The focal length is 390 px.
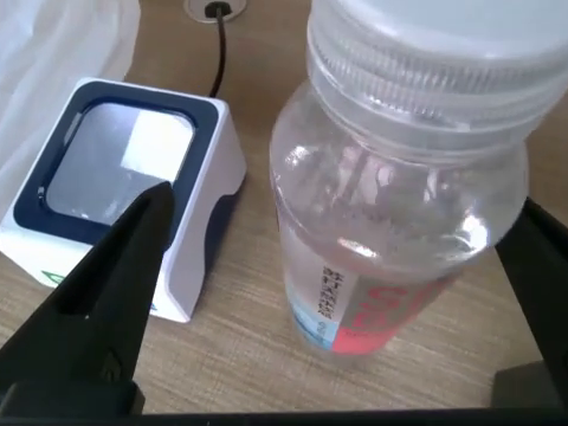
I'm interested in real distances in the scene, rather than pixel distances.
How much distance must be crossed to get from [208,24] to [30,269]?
259mm

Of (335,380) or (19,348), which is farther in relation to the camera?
(335,380)

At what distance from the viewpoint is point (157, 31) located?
34.7 centimetres

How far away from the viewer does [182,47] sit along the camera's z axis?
0.34m

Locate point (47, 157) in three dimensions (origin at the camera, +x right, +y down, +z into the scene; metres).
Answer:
(-0.127, -0.030, 0.208)

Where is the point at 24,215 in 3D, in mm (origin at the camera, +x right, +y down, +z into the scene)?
(-130, 1, 193)

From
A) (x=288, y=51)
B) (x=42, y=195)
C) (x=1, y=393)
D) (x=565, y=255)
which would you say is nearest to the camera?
(x=1, y=393)

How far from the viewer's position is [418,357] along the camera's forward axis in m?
0.22

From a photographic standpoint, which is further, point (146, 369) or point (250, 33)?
point (250, 33)

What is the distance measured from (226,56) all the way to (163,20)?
78 mm

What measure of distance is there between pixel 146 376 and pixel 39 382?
166 millimetres

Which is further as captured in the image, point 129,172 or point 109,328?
point 129,172

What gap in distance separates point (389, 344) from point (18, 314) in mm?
217

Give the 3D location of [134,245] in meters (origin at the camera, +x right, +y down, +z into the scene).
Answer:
(-0.036, 0.008, 0.094)

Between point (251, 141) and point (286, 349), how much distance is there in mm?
151

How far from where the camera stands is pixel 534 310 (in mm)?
90

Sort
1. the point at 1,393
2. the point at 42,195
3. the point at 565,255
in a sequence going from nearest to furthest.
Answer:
1. the point at 1,393
2. the point at 565,255
3. the point at 42,195

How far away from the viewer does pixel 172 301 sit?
7.87 inches

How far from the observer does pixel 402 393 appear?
0.681 ft

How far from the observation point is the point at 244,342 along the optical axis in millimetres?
220

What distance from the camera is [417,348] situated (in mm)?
219

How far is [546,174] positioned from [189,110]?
0.830ft

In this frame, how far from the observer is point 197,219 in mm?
210
